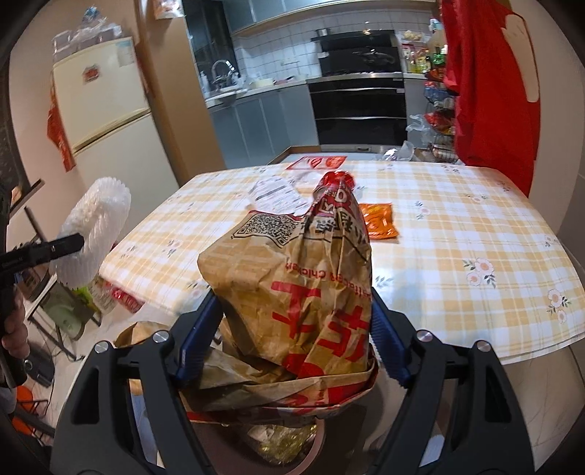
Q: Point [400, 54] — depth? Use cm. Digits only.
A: 153.6
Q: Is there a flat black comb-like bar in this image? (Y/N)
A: N.
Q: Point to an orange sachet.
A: [378, 221]
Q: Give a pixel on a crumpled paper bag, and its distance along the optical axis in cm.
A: [289, 292], 9.3 cm
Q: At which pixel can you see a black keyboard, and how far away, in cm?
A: No black keyboard in this image.
